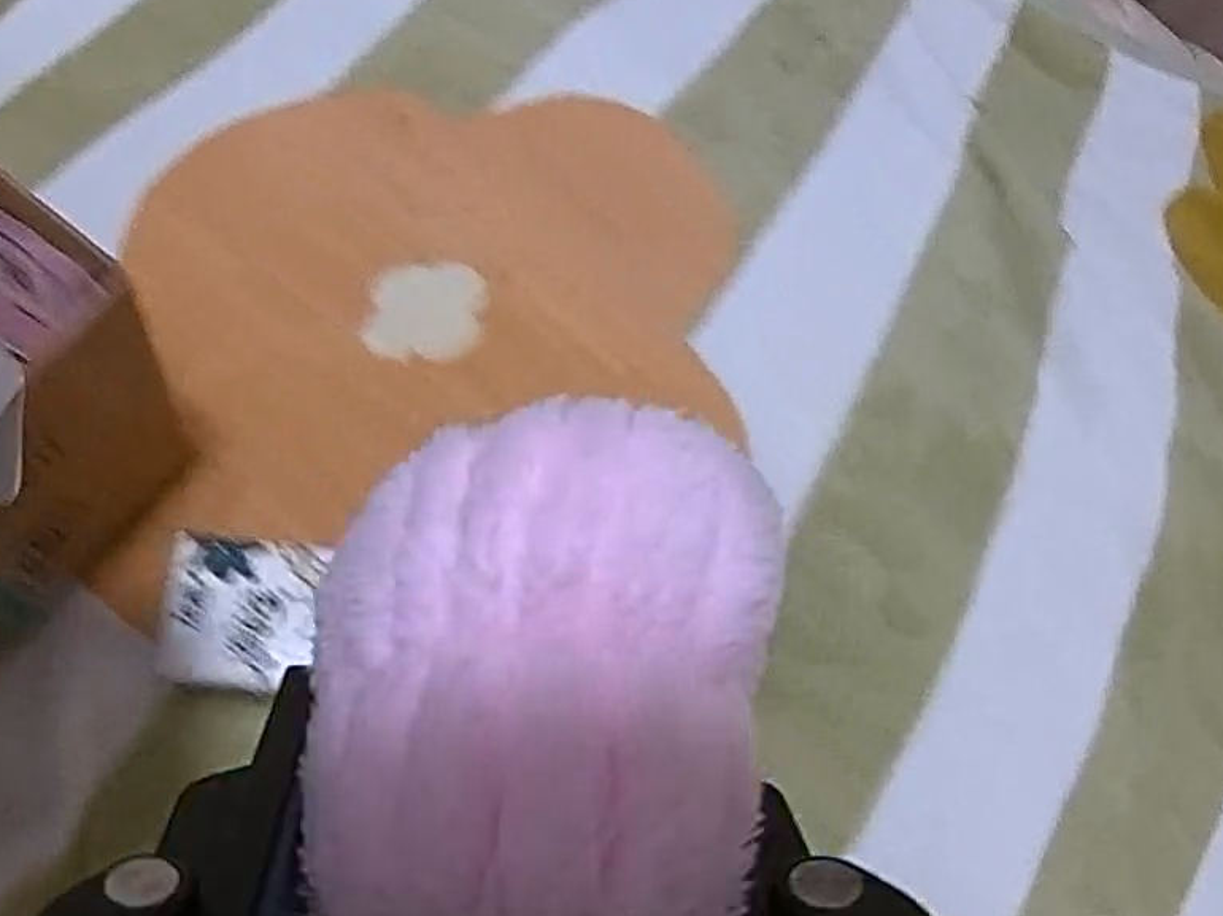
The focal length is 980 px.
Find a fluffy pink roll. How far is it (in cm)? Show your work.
Position in the image: (555, 599)
Edges: (315, 661), (751, 705)
Span in the image = √((751 − 315)² + (705 − 661)²) = 438 px
Real span ≈ 3.8 cm
Depth = focal length × real span ÷ span in the image = 980 × 3.8 ÷ 438 = 8.5 cm
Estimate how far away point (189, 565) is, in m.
0.294
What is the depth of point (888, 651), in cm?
30.6
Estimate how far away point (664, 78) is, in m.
0.449
